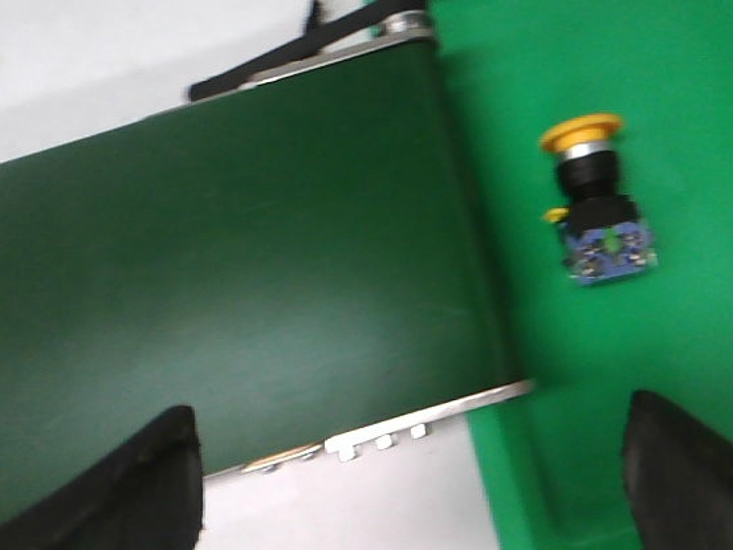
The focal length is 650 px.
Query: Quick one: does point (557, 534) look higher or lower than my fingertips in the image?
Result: Lower.
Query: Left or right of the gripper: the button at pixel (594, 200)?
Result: Right.
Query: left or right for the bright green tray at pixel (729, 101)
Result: Right.
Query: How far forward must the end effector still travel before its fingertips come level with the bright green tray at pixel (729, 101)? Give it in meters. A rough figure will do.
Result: 0.25 meters.
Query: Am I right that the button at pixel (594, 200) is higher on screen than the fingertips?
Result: Yes.
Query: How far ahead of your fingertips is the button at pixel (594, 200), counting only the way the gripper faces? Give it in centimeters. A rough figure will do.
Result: 19 centimeters.
